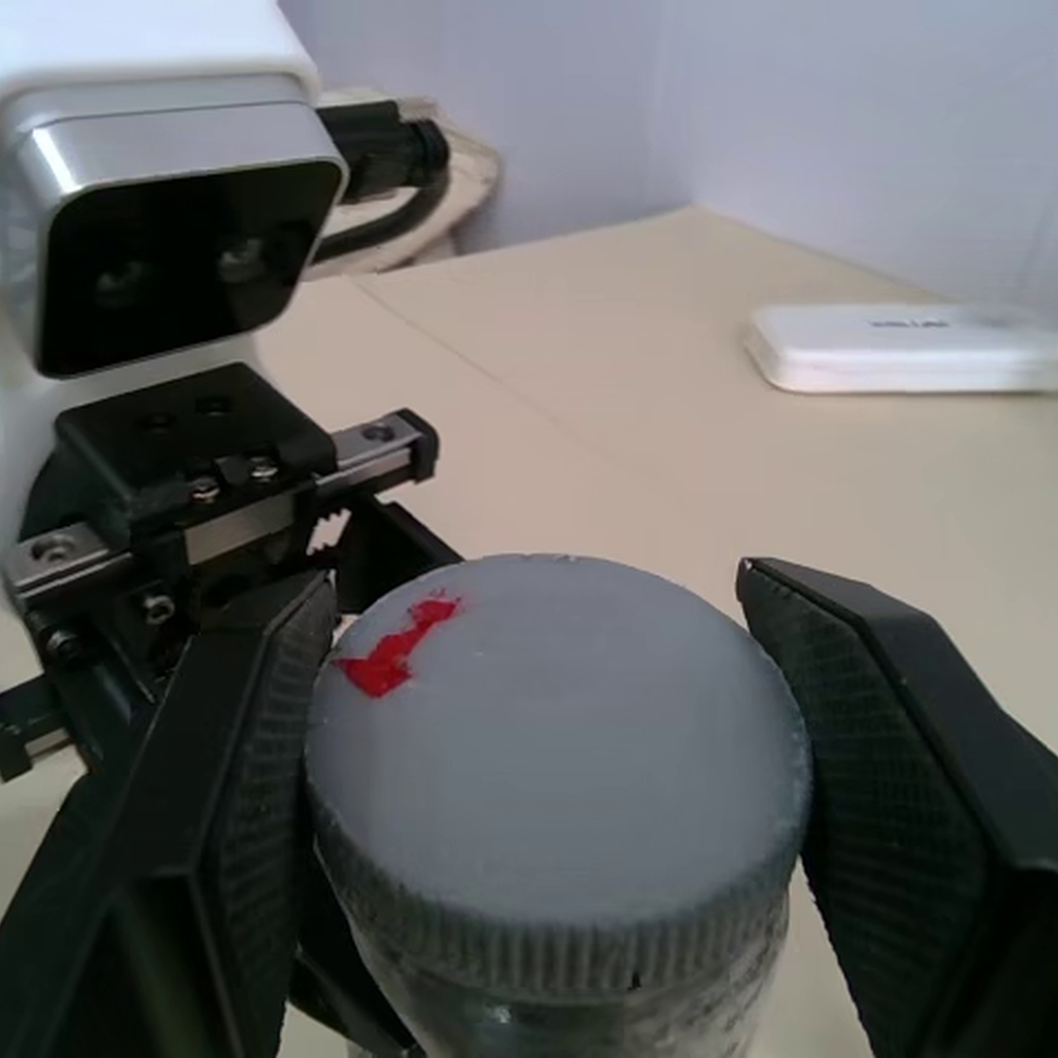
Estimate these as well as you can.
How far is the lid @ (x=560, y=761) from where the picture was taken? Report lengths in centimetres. 7.8 centimetres
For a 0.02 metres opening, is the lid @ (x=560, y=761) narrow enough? no
